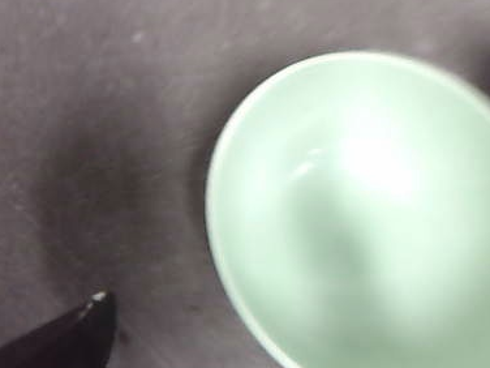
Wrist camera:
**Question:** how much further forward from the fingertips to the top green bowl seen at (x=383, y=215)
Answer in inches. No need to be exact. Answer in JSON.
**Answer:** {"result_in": 5}

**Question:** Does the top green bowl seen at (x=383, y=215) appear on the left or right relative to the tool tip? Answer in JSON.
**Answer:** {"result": "right"}

